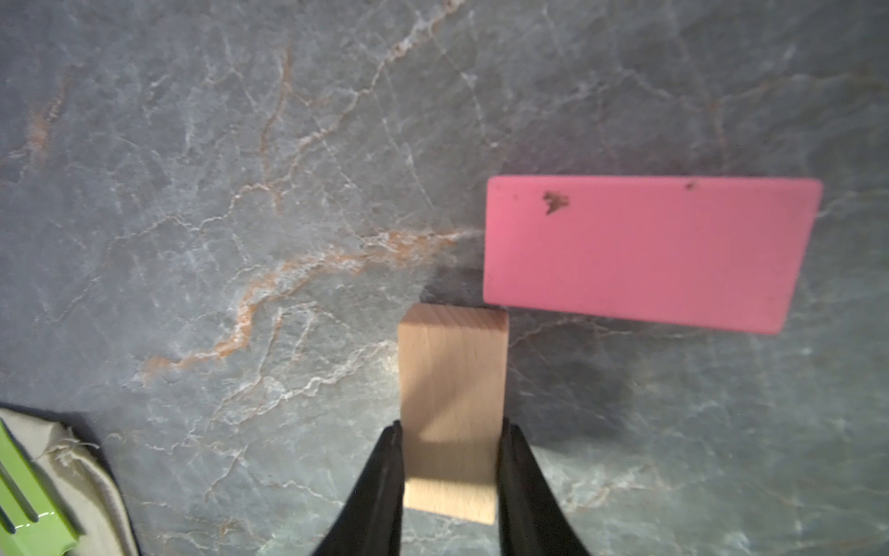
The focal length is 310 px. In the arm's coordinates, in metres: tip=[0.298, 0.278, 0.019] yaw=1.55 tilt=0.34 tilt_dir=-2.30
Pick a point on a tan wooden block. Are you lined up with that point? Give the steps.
Tan wooden block: pixel (452, 340)
Where the gripper would land: (447, 449)
Error right in the image ≈ 0.001 m
Error up in the image ≈ 0.036 m
Image right, in the arm's axes = (cos(yaw), sin(yaw)) = (cos(1.55), sin(1.55)) = (0.021, 1.000)
Image up, in the arm's axes = (-sin(yaw), cos(yaw)) = (-1.000, 0.021)
Move = error right * image right + error up * image up = 0.001 * (0.021, 1.000) + 0.036 * (-1.000, 0.021) = (-0.036, 0.002) m
Goal = tip + move = (0.298, 0.278) + (-0.036, 0.002) = (0.262, 0.280) m
Distance to move = sqrt((-0.036)^2 + 0.002^2) = 0.036 m
Lined up (within 0.02 m)? 0.036 >= 0.02, so no
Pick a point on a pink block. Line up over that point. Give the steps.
Pink block: pixel (659, 249)
Where the gripper would land: (447, 449)
Error right in the image ≈ 0.046 m
Error up in the image ≈ 0.061 m
Image right, in the arm's axes = (cos(yaw), sin(yaw)) = (cos(1.55), sin(1.55)) = (0.021, 1.000)
Image up, in the arm's axes = (-sin(yaw), cos(yaw)) = (-1.000, 0.021)
Move = error right * image right + error up * image up = 0.046 * (0.021, 1.000) + 0.061 * (-1.000, 0.021) = (-0.060, 0.047) m
Goal = tip + move = (0.298, 0.278) + (-0.060, 0.047) = (0.238, 0.325) m
Distance to move = sqrt((-0.060)^2 + 0.047^2) = 0.076 m
Lined up before moving (within 0.02 m)? 0.076 >= 0.02, so no
